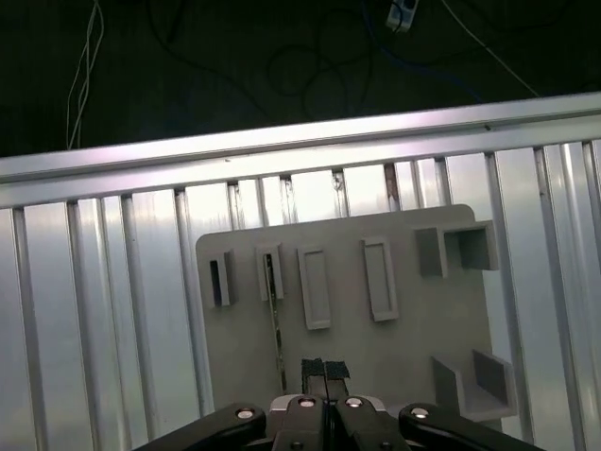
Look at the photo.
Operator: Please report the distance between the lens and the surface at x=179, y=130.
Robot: 111.2 cm.
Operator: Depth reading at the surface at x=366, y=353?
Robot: 27.0 cm.
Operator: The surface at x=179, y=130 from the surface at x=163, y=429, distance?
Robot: 98.3 cm.
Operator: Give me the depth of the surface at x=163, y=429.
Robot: 26.8 cm.
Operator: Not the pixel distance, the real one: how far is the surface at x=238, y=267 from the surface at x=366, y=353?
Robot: 11.1 cm.
